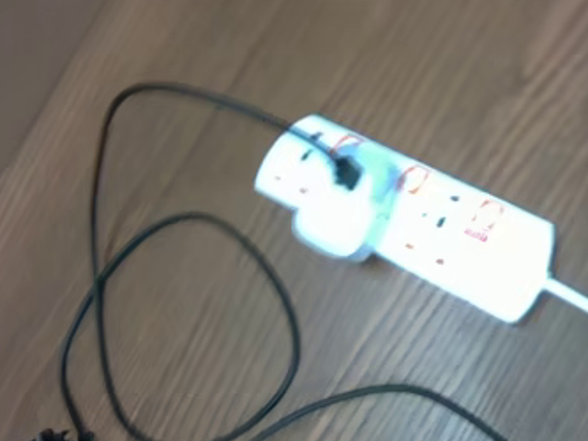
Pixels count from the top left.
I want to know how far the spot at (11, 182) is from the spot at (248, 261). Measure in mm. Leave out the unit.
257
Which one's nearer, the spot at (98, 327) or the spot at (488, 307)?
spot at (488, 307)
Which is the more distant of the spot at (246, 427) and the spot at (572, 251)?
spot at (246, 427)
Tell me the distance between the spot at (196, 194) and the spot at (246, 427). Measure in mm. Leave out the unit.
181
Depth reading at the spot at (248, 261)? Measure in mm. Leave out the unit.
429
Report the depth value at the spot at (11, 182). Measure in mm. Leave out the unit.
551
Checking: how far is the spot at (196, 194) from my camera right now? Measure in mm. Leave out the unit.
463
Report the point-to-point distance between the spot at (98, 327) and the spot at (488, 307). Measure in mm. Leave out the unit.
305
